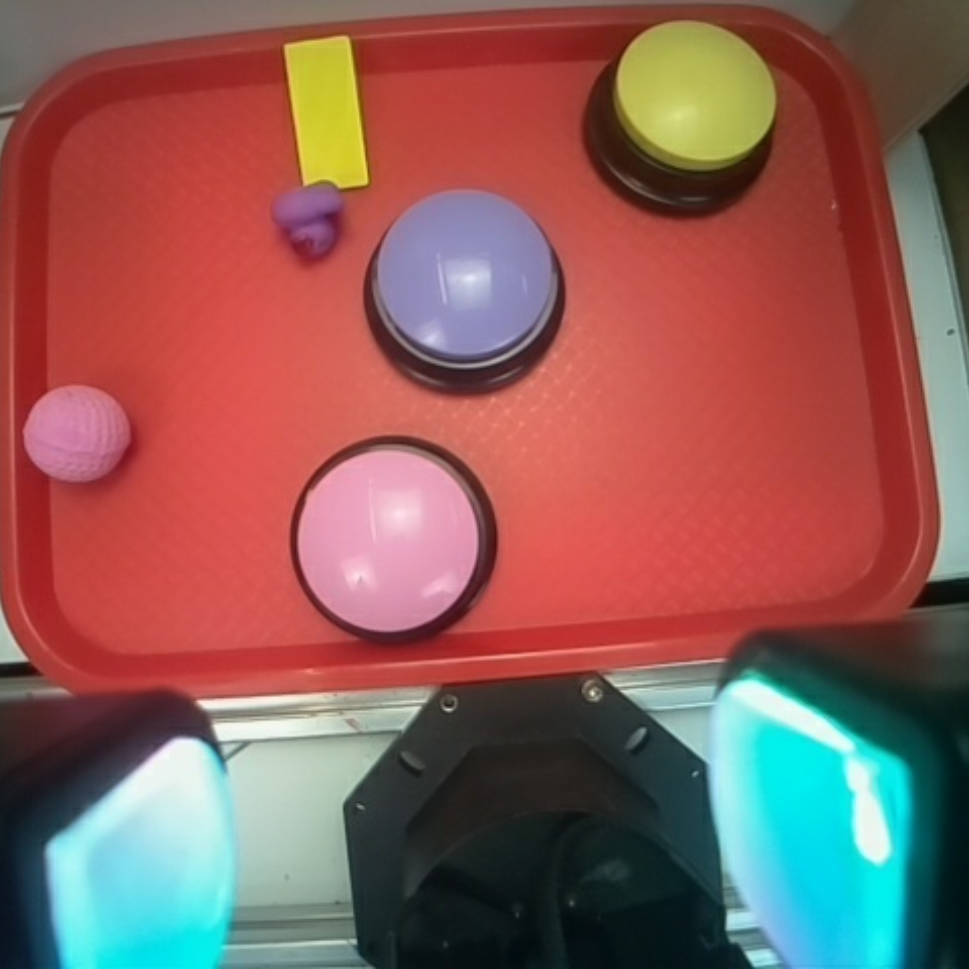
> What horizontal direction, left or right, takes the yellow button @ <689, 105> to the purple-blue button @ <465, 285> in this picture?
Left
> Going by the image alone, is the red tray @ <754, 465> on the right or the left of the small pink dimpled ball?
Right
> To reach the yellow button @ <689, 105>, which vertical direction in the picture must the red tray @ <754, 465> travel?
Up
